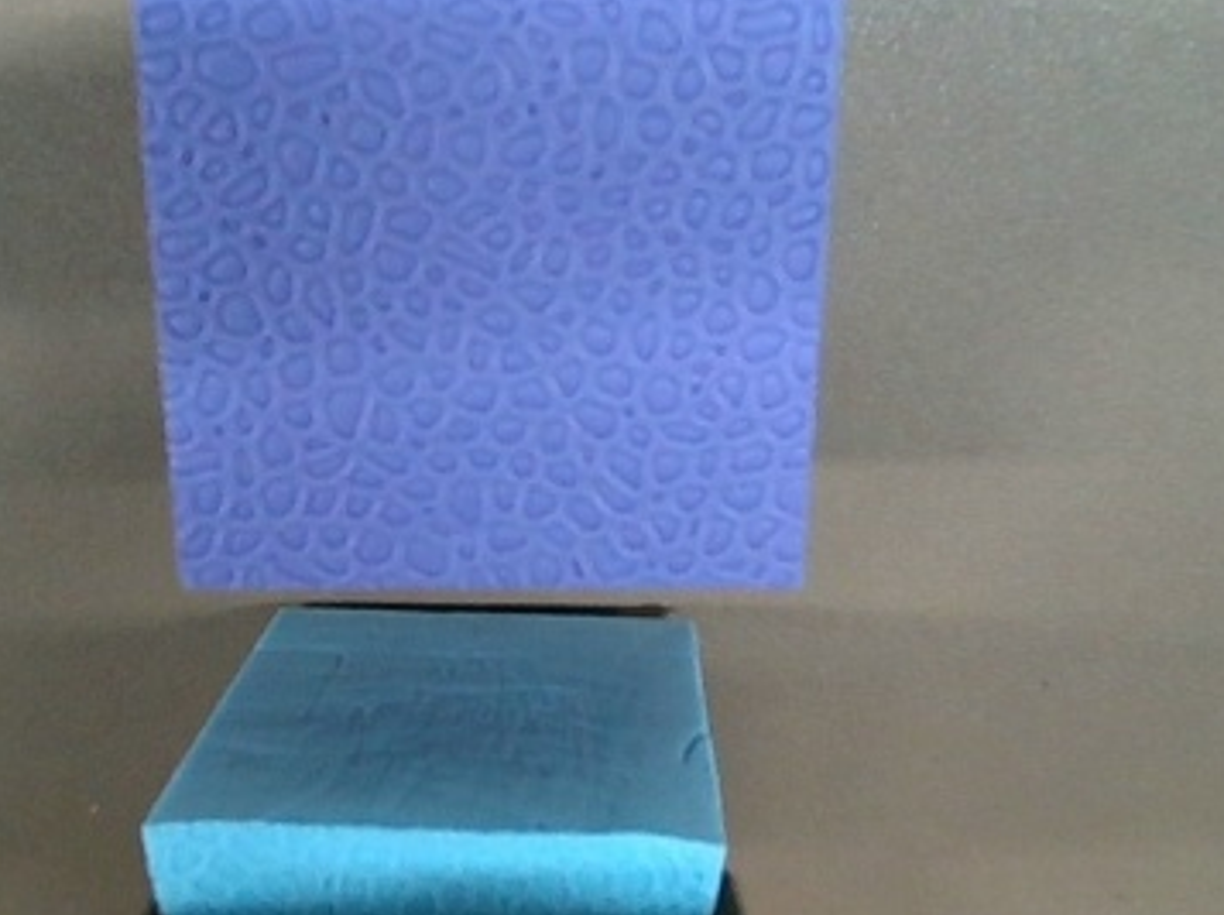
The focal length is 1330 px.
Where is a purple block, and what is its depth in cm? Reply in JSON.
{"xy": [495, 186], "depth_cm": 11.1}
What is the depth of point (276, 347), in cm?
11.5
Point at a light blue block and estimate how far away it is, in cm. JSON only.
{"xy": [440, 837], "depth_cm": 13.9}
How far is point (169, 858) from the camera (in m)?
0.139
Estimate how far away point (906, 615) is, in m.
0.191
